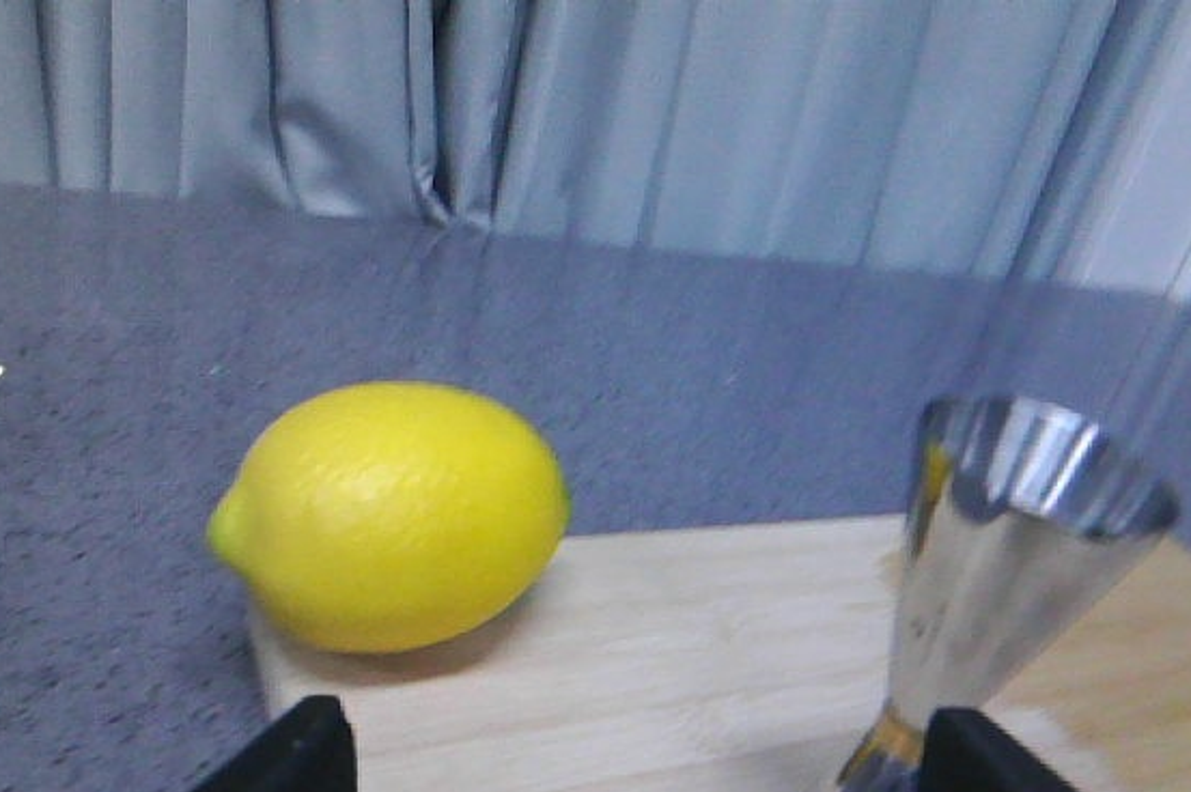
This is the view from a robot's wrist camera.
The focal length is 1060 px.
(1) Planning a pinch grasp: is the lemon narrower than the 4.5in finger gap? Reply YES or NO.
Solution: YES
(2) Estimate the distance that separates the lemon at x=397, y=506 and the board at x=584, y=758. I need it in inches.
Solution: 3.1in
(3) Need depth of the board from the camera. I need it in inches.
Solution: 10.3in
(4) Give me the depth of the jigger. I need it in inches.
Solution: 7.0in
